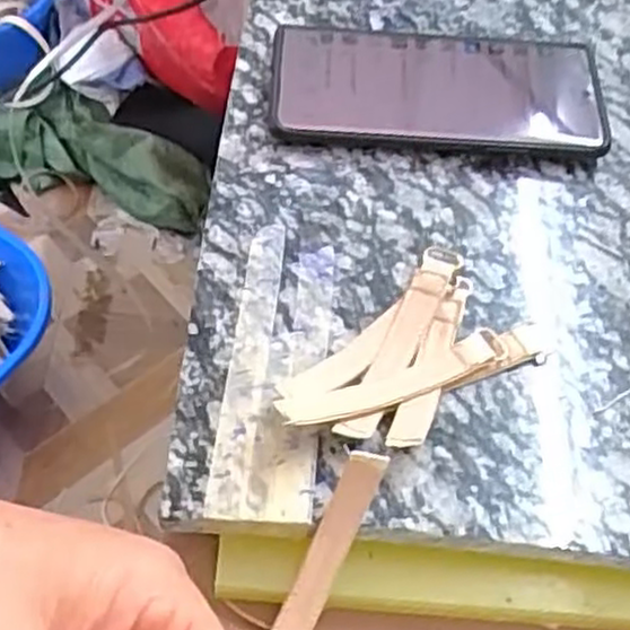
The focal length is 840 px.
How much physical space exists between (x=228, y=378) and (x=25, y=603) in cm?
14.6

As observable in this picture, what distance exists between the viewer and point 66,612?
20.0cm

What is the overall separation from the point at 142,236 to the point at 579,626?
1.03 metres

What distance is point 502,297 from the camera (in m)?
0.36

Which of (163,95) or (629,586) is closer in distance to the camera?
(629,586)

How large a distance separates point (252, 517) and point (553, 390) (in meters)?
0.13

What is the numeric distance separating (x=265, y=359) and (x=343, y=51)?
0.565ft

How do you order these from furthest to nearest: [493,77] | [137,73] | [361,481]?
[137,73]
[493,77]
[361,481]

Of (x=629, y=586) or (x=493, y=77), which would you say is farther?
(x=493, y=77)

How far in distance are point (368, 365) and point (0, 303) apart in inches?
31.97

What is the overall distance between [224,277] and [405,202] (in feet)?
0.30

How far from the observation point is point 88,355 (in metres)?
1.14

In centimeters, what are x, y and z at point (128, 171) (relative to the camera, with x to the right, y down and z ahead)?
(-27.8, -21.4, 124.8)

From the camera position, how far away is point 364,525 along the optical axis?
1.002ft

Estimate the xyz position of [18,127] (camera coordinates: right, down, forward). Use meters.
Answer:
(-0.446, -0.282, 1.260)

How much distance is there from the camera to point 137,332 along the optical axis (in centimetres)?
118.2

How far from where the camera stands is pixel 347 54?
414 millimetres

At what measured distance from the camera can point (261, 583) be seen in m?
0.31

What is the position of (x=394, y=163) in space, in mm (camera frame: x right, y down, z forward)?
(37, -71, 393)

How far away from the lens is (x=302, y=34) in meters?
0.43

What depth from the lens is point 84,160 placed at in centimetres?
126.5

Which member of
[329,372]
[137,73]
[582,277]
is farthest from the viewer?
[137,73]

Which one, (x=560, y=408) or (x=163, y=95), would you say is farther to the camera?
(x=163, y=95)
